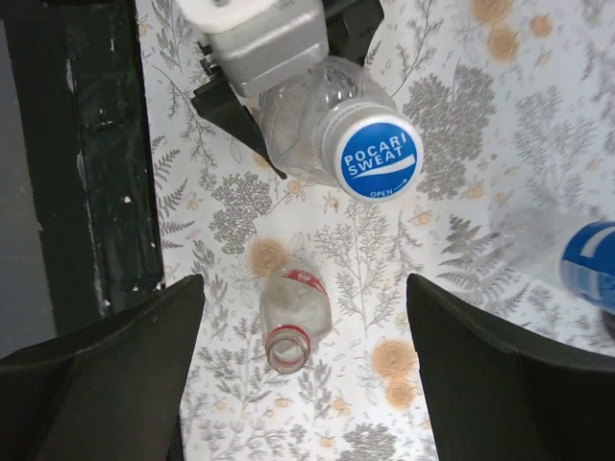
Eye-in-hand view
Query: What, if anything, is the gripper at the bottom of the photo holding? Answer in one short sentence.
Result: It isn't holding anything.
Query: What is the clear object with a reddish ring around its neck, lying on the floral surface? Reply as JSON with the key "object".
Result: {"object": "bottle"}
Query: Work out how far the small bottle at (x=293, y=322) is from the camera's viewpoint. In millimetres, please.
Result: 259 mm
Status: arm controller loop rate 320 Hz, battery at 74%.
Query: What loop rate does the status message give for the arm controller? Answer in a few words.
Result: 320 Hz
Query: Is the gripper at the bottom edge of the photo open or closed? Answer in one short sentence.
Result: The gripper is open.
